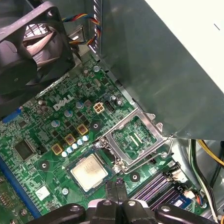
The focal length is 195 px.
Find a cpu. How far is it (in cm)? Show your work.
Location: (89, 171)
Edge pixels: (80, 162), (98, 184)
Apparent span = √((98 − 80)² + (184 − 162)²) = 28 px
Actual span ≈ 3.2 cm
Depth = focal length × actual span ÷ apparent span = 195 × 3.2 ÷ 28 = 22.3 cm
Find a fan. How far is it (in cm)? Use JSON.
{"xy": [11, 52], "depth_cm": 12.3}
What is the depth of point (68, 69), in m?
0.183
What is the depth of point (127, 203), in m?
0.114
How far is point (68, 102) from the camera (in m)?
0.234
